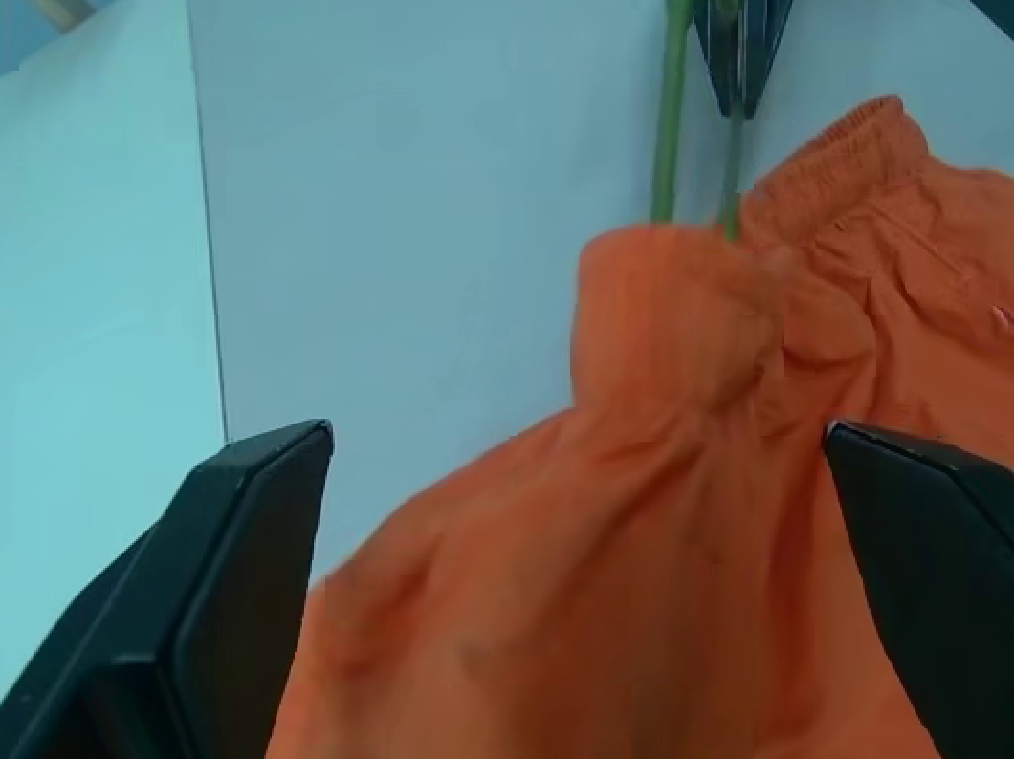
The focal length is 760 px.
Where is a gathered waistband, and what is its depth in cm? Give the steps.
Location: (873, 148)
Edges: (744, 222), (914, 123)
Span in the image = √((914 - 744)² + (222 - 123)²) = 197 px
Actual span ≈ 6.4 cm
Depth = focal length × actual span / span in the image = 760 × 6.4 / 197 = 24.7 cm
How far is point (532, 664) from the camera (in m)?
0.157
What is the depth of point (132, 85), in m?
0.533
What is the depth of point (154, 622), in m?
0.061
